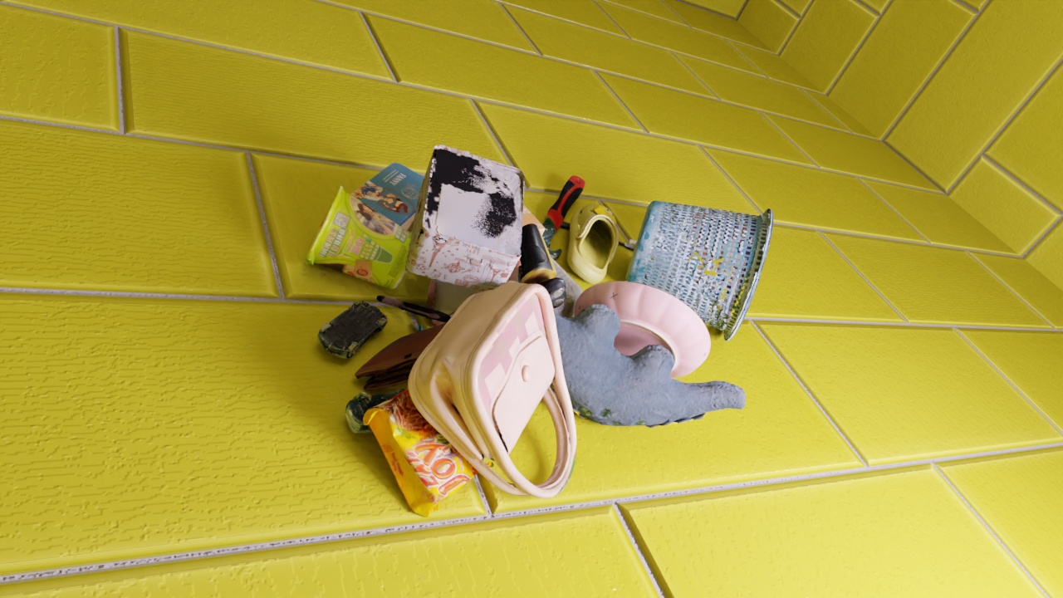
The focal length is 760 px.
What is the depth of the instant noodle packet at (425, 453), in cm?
81.6
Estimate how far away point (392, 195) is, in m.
1.109
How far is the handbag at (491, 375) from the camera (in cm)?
84.7
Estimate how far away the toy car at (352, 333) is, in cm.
92.6
